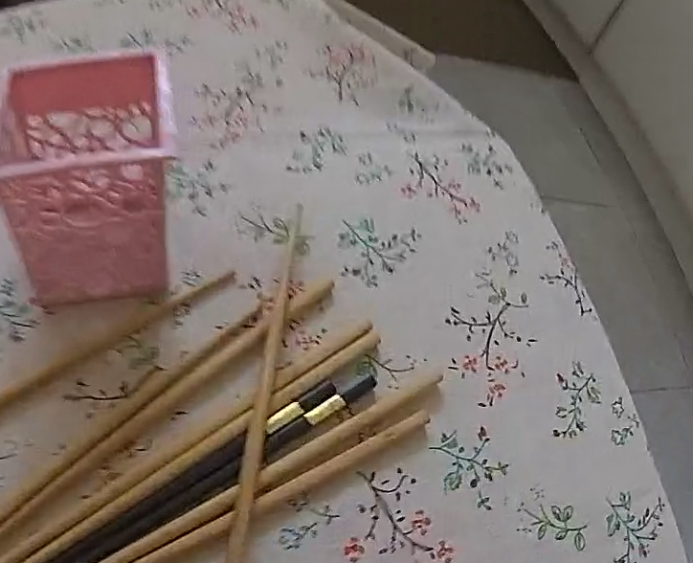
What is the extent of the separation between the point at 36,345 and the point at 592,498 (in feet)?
0.98

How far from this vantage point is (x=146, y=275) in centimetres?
26.0

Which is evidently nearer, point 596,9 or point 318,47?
point 318,47

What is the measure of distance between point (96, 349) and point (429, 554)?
18.4 centimetres

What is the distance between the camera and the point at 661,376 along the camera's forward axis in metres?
0.71

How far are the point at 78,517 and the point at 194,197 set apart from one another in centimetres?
18.2

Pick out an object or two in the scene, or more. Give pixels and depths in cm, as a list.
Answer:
- pink holder (82, 180): 20.0 cm
- scattered chopsticks (165, 439): 24.5 cm

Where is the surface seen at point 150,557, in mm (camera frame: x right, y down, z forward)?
(-81, 112, 214)

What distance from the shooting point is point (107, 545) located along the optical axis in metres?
0.21

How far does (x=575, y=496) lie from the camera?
28.5 cm

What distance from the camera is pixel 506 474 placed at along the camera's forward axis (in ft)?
0.92

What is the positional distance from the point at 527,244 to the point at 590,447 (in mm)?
133

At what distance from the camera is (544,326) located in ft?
1.11

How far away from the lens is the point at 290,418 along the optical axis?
0.865 feet

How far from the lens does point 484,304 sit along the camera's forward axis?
0.33m

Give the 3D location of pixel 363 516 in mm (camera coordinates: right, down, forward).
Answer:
(9, 105, 250)

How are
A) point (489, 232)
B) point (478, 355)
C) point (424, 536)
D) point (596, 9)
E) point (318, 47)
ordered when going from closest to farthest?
point (424, 536) → point (478, 355) → point (489, 232) → point (318, 47) → point (596, 9)

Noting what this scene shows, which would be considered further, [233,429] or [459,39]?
[459,39]
